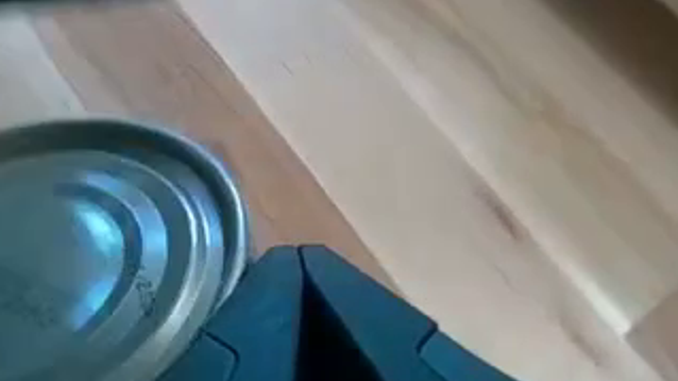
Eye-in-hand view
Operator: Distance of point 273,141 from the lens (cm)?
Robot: Looks like 19.7 cm.
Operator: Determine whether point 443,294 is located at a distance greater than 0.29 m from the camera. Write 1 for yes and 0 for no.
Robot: 0
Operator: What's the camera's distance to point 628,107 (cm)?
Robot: It's roughly 23.6 cm from the lens.
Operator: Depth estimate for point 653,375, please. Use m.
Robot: Around 0.195 m.
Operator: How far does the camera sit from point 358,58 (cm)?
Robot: Point 358,58 sits about 21.8 cm away.
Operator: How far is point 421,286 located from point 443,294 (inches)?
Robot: The distance is about 0.2 in.
